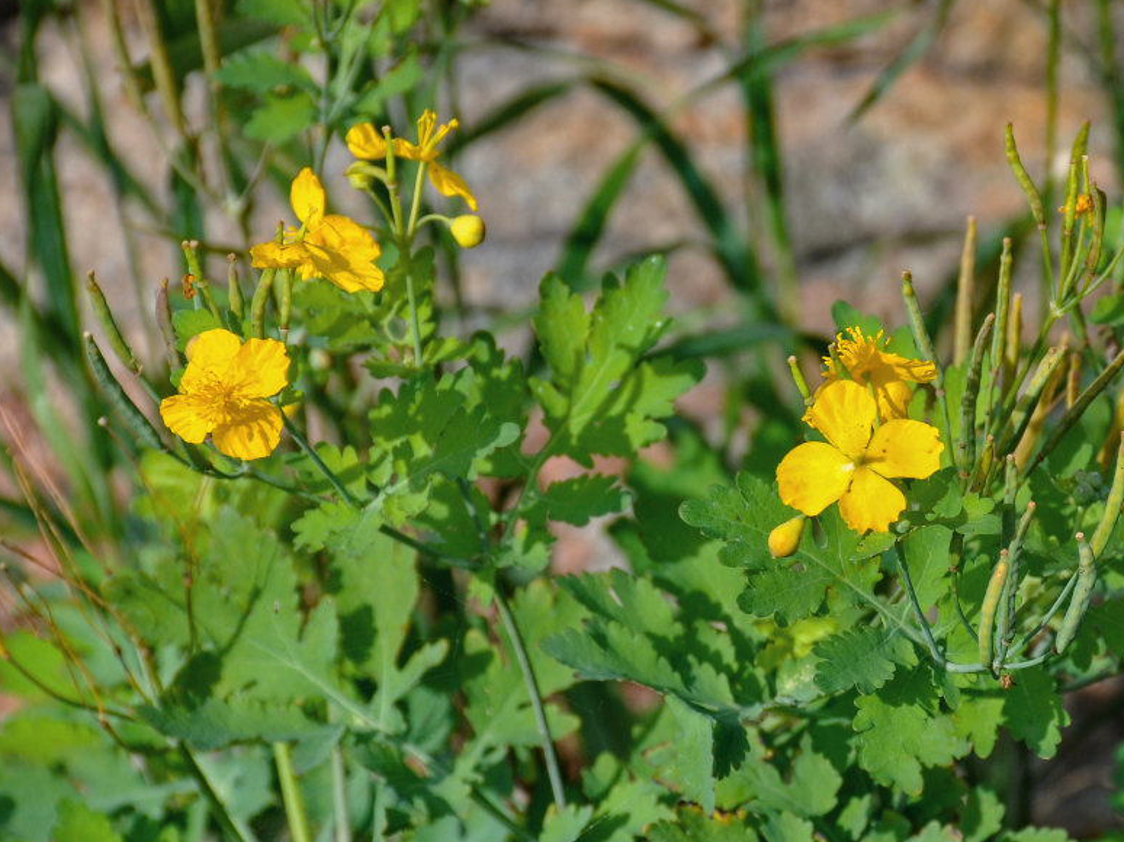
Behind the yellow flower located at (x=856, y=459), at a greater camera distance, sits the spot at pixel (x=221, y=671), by 2.3 inches.
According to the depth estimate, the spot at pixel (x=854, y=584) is 10.4 inches from the camera.
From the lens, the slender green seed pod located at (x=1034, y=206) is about 10.2 inches away.
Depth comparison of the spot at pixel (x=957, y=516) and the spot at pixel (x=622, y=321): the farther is the spot at pixel (x=622, y=321).
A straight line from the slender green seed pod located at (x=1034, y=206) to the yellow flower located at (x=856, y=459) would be 1.9 inches long.
